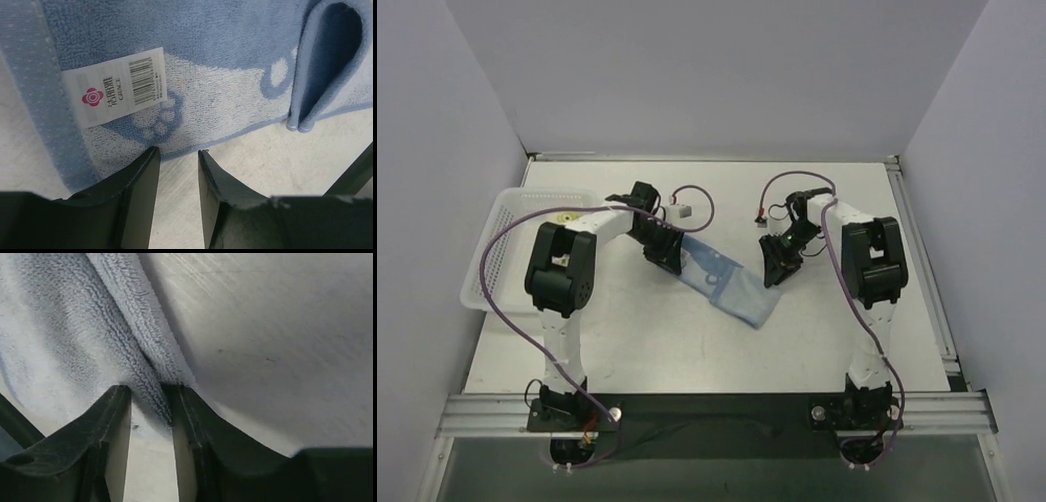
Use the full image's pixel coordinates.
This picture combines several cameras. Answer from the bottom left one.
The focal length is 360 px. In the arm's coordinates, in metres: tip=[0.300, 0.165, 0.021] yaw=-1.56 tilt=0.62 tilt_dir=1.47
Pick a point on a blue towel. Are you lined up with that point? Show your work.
Blue towel: at (26, 290)
Where the gripper would land if it went straight down: (144, 388)
Gap right in the picture ≈ -0.043 m
Gap up in the picture ≈ 0.040 m
Picture right, in the arm's axes = (cos(yaw), sin(yaw)) = (cos(-1.56), sin(-1.56)) = (0.011, -1.000)
Picture up, in the arm's axes = (-sin(yaw), cos(yaw)) = (1.000, 0.011)
Move = gap right * picture right + gap up * picture up = -0.043 * (0.011, -1.000) + 0.040 * (1.000, 0.011) = (0.040, 0.043) m
Goal = tip + move = (0.300, 0.165) + (0.040, 0.043) = (0.340, 0.208) m
Length of the move = sqrt(0.040^2 + 0.043^2) = 0.059 m
Lined up (within 0.02 m)? 0.059 >= 0.02, so no
